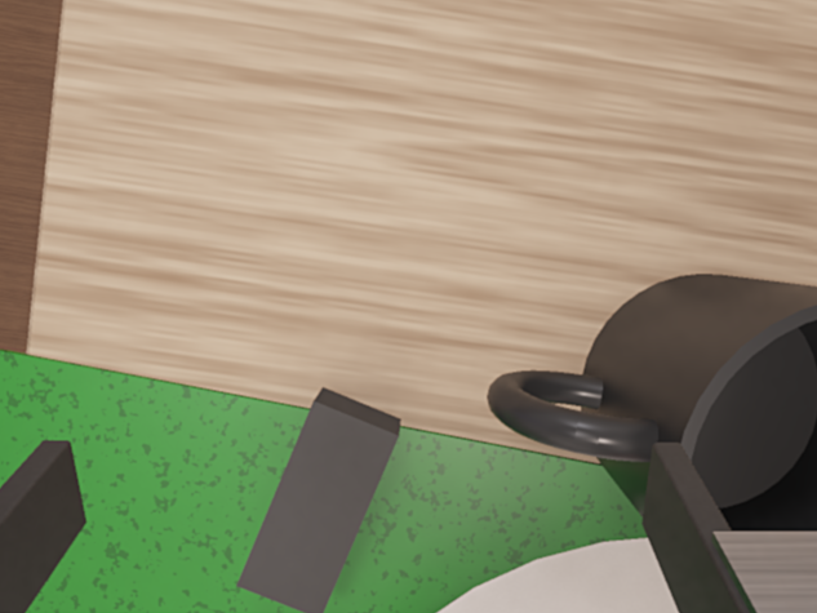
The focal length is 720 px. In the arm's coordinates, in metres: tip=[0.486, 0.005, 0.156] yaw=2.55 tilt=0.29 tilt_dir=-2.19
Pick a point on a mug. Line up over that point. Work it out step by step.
Mug: at (768, 422)
Spot straight below the gripper: (395, 352)
Offset right in the picture ≈ 0.126 m
Offset up in the picture ≈ -0.023 m
Picture right, in the arm's axes = (cos(yaw), sin(yaw)) = (cos(2.55), sin(2.55)) = (-0.830, 0.558)
Picture up, in the arm's axes = (-sin(yaw), cos(yaw)) = (-0.558, -0.830)
Move = offset right × picture right + offset up × picture up = 0.126 × (-0.830, 0.558) + (-0.023) × (-0.558, -0.830) = (-0.092, 0.089) m
Goal = tip + move = (0.486, 0.005) + (-0.092, 0.089) = (0.394, 0.094) m
Distance to move = √((-0.092)² + 0.089²) = 0.128 m
Already lined up (within 0.02 m)? 0.128 ≥ 0.02, so no
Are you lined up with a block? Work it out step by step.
Block: at (320, 502)
Spot straight below the gripper: (395, 352)
Offset right in the picture ≈ -0.022 m
Offset up in the picture ≈ -0.044 m
Picture right, in the arm's axes = (cos(yaw), sin(yaw)) = (cos(2.55), sin(2.55)) = (-0.830, 0.558)
Picture up, in the arm's axes = (-sin(yaw), cos(yaw)) = (-0.558, -0.830)
Move = offset right × picture right + offset up × picture up = -0.022 × (-0.830, 0.558) + (-0.044) × (-0.558, -0.830) = (0.043, 0.024) m
Goal = tip + move = (0.486, 0.005) + (0.043, 0.024) = (0.529, 0.029) m
Distance to move = √(0.043² + 0.024²) = 0.049 m
Lined up (within 0.02 m)? 0.049 ≥ 0.02, so no
